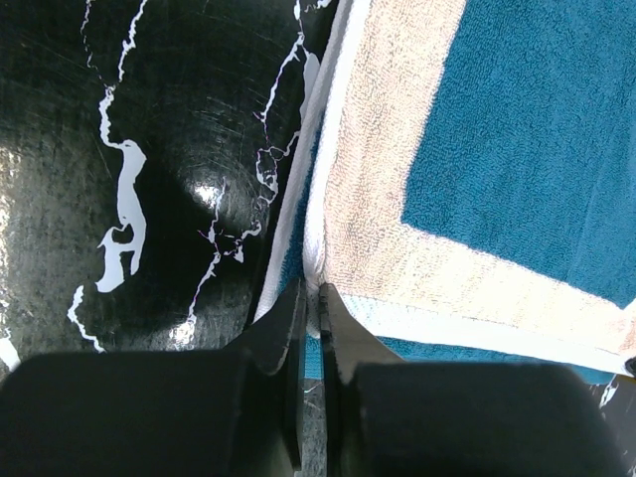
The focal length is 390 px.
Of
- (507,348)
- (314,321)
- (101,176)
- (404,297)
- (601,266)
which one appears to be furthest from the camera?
(601,266)

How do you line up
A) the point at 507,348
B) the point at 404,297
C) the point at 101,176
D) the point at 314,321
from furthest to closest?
1. the point at 507,348
2. the point at 404,297
3. the point at 314,321
4. the point at 101,176

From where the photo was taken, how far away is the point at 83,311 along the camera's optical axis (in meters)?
0.132

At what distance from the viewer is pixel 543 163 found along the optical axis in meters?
0.209

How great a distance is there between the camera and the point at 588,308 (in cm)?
26.7

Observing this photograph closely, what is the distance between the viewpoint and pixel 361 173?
15.9 cm

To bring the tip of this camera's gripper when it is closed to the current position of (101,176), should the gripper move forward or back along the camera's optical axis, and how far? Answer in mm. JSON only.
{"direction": "back", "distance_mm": 25}

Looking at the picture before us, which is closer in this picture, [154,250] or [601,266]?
[154,250]

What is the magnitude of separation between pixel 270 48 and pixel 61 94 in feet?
0.227

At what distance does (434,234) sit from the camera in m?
0.186

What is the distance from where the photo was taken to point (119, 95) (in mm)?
121

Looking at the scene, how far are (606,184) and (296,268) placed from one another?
215mm

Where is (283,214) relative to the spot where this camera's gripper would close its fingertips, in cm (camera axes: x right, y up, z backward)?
(-1.2, 3.0, -0.2)

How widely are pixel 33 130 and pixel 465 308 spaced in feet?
0.661

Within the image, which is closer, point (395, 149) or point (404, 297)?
point (395, 149)

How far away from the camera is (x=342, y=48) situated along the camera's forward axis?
0.142 m

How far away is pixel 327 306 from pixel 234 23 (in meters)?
0.100

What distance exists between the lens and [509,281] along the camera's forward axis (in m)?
0.220

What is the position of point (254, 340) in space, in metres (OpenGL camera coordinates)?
(-0.014, -0.022, -0.087)

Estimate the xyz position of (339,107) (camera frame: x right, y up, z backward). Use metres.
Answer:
(0.007, 0.051, -0.146)

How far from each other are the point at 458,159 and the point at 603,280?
0.172 meters

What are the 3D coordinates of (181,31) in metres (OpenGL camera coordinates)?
(-0.045, 0.068, -0.124)

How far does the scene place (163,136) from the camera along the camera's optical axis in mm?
130

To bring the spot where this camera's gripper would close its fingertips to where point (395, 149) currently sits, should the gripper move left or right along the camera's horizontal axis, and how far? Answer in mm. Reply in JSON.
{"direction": "right", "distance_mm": 34}

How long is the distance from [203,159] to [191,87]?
0.94 inches

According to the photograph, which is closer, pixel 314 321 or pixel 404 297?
pixel 314 321

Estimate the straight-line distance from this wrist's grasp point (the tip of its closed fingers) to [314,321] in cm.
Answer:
1.4
